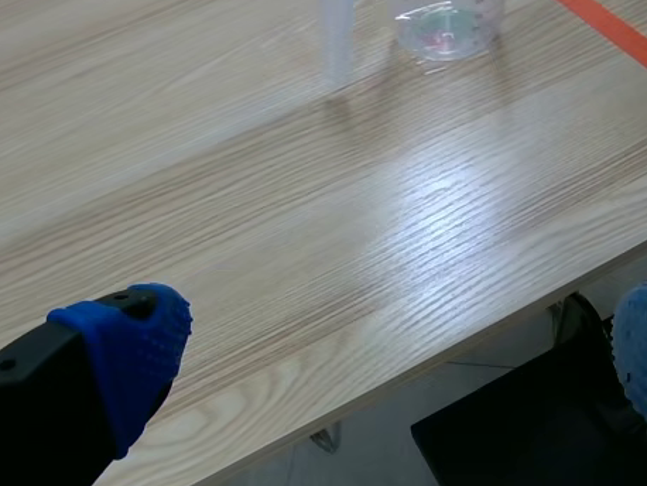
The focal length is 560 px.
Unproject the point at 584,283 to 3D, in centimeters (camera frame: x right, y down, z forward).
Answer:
(13.7, 2.1, 28.2)

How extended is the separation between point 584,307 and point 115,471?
1.280 ft

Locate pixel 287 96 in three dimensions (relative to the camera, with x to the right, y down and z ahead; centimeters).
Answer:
(-2.4, -10.0, 39.3)

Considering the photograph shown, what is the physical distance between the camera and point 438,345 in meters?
0.269

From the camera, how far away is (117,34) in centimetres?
47.5

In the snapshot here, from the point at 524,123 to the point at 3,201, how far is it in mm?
343

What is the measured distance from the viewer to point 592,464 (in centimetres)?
42.1

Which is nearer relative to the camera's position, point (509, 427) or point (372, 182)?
point (372, 182)

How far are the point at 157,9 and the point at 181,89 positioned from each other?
0.114 meters

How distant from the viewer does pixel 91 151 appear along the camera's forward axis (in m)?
0.398

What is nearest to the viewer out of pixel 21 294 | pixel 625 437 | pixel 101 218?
pixel 21 294

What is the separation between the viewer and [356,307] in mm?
290

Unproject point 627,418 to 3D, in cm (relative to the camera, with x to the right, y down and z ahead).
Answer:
(25.0, 14.4, 43.0)

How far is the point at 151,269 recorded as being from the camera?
1.079ft

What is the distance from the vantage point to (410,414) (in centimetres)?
97.7

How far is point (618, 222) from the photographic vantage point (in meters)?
0.290

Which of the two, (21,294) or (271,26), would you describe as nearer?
(21,294)

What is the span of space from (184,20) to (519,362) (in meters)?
0.809

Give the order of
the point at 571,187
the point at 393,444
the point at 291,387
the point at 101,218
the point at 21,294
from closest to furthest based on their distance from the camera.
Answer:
the point at 291,387 < the point at 571,187 < the point at 21,294 < the point at 101,218 < the point at 393,444

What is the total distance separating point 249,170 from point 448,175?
0.125 meters

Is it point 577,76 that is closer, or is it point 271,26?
point 577,76

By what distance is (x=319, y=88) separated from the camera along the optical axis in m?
0.392

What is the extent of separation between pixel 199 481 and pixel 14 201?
241 millimetres
